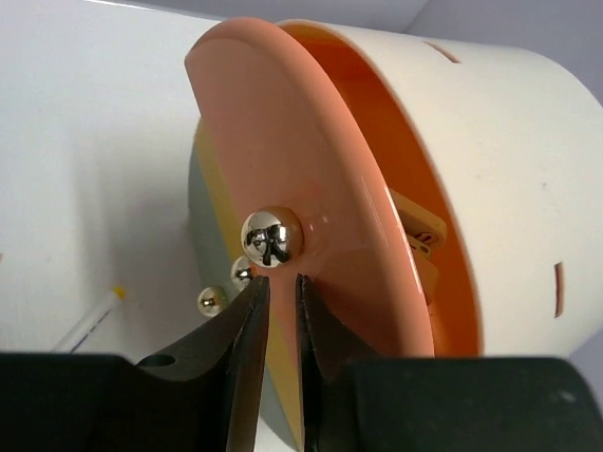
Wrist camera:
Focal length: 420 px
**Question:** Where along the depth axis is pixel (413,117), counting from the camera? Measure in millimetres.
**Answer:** 141 mm.

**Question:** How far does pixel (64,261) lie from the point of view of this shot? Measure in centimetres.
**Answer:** 30.7 cm.

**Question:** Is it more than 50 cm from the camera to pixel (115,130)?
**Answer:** No.

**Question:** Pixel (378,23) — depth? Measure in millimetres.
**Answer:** 622 mm.

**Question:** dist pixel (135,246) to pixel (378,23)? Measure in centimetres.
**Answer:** 49.6 cm.

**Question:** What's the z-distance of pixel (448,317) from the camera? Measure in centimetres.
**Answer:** 13.9 cm.

